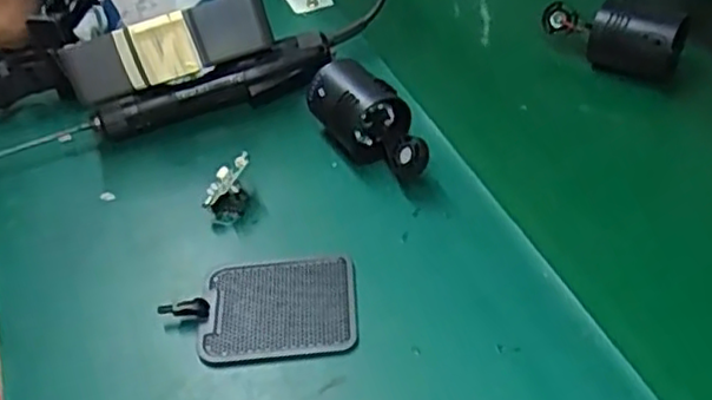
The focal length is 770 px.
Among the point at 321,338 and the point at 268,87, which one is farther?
the point at 268,87

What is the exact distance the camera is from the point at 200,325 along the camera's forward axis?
0.491 metres

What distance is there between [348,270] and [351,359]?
7.0 cm

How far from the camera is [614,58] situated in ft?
2.133

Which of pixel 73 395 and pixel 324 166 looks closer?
pixel 73 395

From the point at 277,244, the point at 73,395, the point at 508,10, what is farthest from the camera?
the point at 508,10

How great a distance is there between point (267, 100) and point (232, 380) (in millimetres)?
273

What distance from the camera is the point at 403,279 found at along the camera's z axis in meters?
0.511

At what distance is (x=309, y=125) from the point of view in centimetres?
63.6

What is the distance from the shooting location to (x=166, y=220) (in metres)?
0.572

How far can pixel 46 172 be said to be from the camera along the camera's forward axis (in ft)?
2.028

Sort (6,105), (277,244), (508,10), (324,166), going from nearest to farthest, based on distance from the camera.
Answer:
(277,244), (324,166), (6,105), (508,10)

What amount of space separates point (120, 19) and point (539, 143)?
381mm

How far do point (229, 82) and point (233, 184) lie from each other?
119 mm

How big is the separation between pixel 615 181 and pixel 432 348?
0.318 meters

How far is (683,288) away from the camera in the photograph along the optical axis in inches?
26.51

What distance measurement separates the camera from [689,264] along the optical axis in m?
0.673

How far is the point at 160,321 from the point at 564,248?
38.6 centimetres

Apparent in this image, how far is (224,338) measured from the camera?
1.572ft

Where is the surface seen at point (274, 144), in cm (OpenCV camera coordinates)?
(-6.7, -4.5, 63.2)

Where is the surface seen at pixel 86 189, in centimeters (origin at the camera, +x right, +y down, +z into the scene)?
(-20.9, -0.8, 60.1)

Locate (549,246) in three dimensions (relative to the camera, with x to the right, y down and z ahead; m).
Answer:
(0.181, 0.043, 0.716)

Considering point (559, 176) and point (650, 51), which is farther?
point (559, 176)
